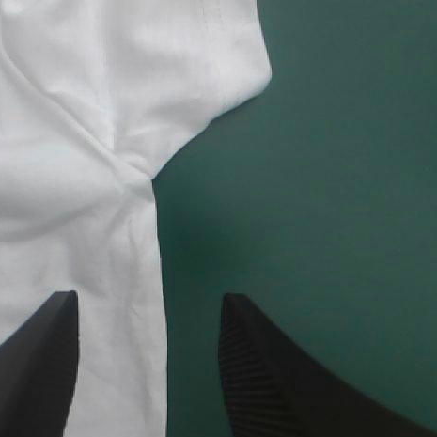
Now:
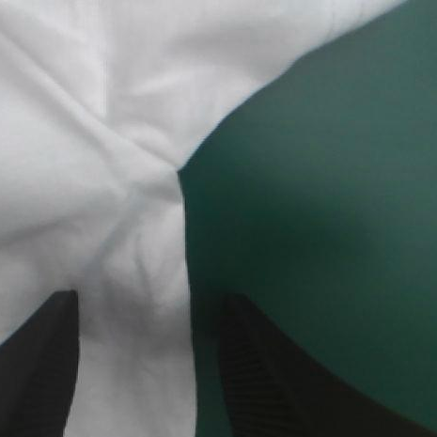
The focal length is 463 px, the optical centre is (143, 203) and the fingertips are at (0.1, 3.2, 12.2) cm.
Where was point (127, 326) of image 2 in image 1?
[122, 282]
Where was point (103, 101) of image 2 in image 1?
[112, 141]
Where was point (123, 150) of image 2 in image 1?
[122, 167]
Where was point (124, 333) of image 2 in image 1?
[121, 287]
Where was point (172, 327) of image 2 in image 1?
[150, 280]
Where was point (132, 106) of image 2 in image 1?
[127, 143]
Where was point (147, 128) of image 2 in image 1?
[135, 155]
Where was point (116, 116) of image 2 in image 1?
[118, 148]
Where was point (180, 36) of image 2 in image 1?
[152, 108]
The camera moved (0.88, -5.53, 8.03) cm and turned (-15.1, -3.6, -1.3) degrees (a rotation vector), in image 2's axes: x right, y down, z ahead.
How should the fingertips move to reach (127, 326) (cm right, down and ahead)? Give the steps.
Match in image 1: (122, 282)
Lens distortion: small
Without the rotation = (122, 282) rotated by (15.1, 3.6, 1.3) degrees = (151, 159)
Parallax in y = 159 - 326 = -167 px
Pixels from centre = 159 - 203 = -44 px
Depth = (focal length * move down - pixels from centre * move ahead) / parallax = (463 * (-5.53) - (-44) * 8.03) / (-167) = (-2560.39 - (-353.32)) / (-167) = -2207.07 / (-167) = 13.2 cm
Right of the camera = (x - centre x) * depth / focal length = (127 - 143) * 13.2 / 463 = -0.5 cm
Down from the camera = (y - centre y) * depth / focal length = (326 - 203) * 13.2 / 463 = 3.5 cm
From the fingertips = (right, down, depth) - fingertips = (-0.5, 3.5, 13.2) - (0.1, 3.2, 12.2) = (-0.6, 0.3, 1.0) cm
Would closing now pinch that exact spot? maybe
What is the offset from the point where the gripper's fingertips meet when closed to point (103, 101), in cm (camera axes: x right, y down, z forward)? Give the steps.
Match in image 1: (112, 141)
Lens distortion: small
Without the rotation = (112, 141) rotated by (15.1, 3.6, 1.3) degrees = (143, 9)
Parallax in y = 9 - 101 = -92 px
Pixels from centre = 9 - 203 = -194 px
Depth = (focal length * move down - pixels from centre * move ahead) / parallax = (463 * (-5.53) - (-194) * 8.03) / (-92) = (-2560.39 - (-1557.82)) / (-92) = -1002.57 / (-92) = 10.9 cm
Right of the camera = (x - centre x) * depth / focal length = (103 - 143) * 10.9 / 463 = -0.9 cm
Down from the camera = (y - centre y) * depth / focal length = (101 - 203) * 10.9 / 463 = -2.4 cm
From the fingertips = (right, down, depth) - fingertips = (-0.9, -2.4, 10.9) - (0.1, 3.2, 12.2) = (-1.0, -5.6, -1.3) cm
Would closing now pinch that exact spot? no
